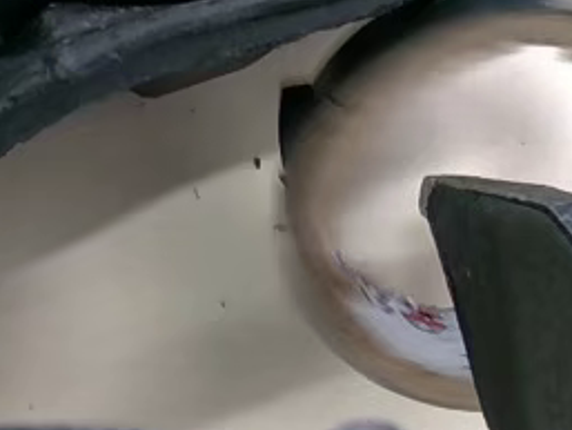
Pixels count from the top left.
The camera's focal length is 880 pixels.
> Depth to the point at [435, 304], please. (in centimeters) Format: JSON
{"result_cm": 12.6}
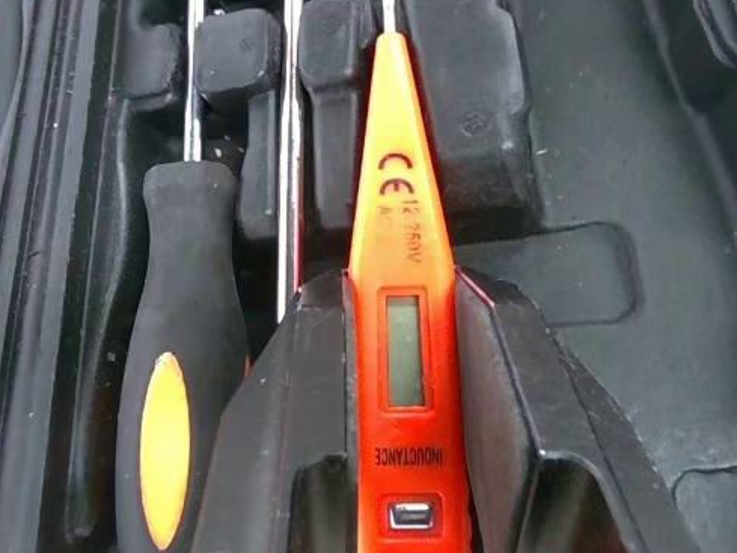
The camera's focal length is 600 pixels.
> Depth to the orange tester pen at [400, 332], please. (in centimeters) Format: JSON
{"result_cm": 9.1}
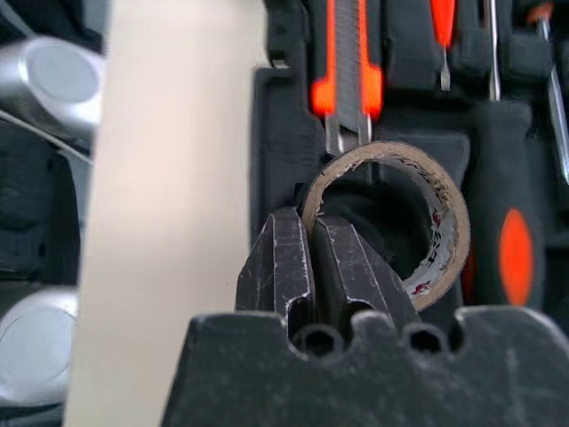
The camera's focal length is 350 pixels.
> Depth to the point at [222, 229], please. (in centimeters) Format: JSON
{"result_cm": 14.7}
